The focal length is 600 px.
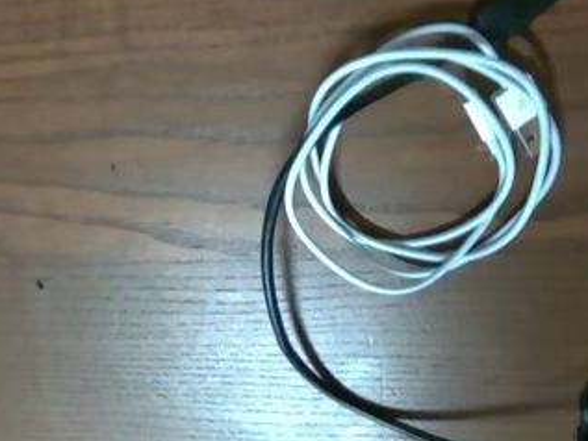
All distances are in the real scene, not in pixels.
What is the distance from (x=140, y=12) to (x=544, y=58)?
14.1cm

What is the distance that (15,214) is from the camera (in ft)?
0.828

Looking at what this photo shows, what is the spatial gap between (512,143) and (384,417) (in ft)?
0.416

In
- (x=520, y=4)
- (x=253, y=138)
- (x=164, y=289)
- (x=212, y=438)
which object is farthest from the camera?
(x=212, y=438)

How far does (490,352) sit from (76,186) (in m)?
0.182

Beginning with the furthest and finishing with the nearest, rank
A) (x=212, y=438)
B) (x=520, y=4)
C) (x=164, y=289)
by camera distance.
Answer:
(x=212, y=438)
(x=164, y=289)
(x=520, y=4)

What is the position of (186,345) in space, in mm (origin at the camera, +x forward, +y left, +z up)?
(263, 48, -56)

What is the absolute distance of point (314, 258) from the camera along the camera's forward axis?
0.795 feet

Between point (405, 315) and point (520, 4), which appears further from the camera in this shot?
point (405, 315)

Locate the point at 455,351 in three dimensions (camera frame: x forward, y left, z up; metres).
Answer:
(0.247, -0.065, -0.054)

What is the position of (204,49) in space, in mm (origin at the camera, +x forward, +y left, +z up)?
(221, 33, 62)

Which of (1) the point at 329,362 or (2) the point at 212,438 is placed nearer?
(1) the point at 329,362

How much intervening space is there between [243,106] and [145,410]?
0.152 meters

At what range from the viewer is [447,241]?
9.14 inches

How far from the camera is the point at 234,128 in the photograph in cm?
22.9

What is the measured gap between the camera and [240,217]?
0.240 m

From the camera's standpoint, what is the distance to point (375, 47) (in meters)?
0.214

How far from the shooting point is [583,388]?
0.245 m

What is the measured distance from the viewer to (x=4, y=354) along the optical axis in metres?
0.278

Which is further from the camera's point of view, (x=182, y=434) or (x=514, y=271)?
(x=182, y=434)

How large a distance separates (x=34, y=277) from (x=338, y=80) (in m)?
0.159

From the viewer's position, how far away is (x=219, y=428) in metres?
0.276

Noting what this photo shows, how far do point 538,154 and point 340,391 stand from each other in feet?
0.410
